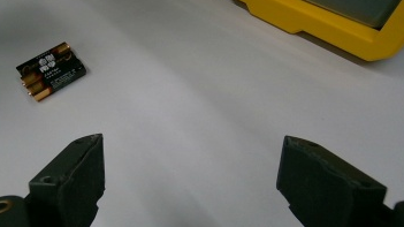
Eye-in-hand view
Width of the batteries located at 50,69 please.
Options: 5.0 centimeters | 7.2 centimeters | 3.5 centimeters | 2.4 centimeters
5.0 centimeters

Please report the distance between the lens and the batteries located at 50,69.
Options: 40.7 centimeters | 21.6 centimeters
21.6 centimeters

